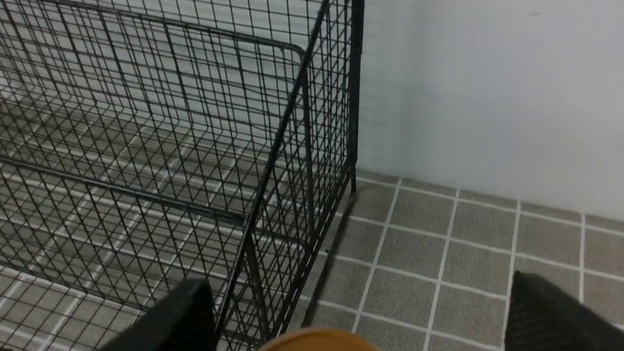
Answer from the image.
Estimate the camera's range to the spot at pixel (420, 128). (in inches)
16.8 inches

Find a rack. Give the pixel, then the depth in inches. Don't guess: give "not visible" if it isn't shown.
(141, 127), 21.3 inches

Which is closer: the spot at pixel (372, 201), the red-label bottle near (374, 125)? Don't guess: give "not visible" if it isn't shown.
not visible

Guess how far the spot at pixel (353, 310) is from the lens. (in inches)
15.5 inches

